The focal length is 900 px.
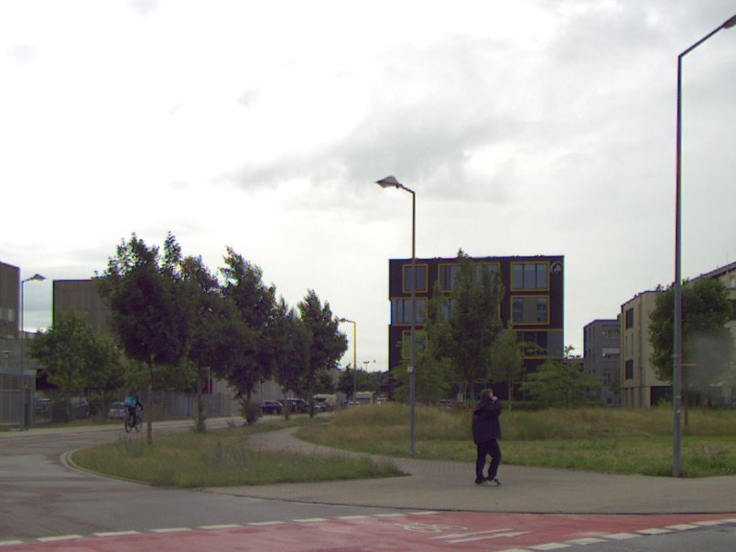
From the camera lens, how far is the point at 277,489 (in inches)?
593

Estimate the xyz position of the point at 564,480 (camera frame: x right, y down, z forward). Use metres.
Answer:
(3.50, 3.54, 16.29)

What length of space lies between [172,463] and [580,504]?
26.4ft

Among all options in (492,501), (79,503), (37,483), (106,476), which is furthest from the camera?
(106,476)

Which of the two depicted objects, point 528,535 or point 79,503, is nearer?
point 528,535

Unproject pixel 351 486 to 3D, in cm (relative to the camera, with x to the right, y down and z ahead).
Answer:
(-28, 351, 1545)

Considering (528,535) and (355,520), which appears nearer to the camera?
(528,535)

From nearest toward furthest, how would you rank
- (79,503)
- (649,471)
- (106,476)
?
1. (79,503)
2. (106,476)
3. (649,471)

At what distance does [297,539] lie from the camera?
30.8 ft

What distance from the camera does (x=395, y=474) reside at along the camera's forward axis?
17439 mm

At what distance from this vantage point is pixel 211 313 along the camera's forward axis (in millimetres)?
36874

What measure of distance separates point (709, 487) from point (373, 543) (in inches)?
346

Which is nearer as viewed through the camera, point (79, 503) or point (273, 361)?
point (79, 503)

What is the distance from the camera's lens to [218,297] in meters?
38.5

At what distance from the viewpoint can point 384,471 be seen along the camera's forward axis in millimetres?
18207

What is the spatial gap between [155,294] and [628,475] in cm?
1501

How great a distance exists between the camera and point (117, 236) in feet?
91.3

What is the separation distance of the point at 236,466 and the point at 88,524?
8.05 m

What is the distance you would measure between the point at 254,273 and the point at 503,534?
129ft

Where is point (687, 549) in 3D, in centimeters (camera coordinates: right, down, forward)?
(327, 271, 935)

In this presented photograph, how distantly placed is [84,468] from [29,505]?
21.0 ft

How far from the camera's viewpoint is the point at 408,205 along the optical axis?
25718 millimetres

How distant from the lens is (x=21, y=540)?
8.98m
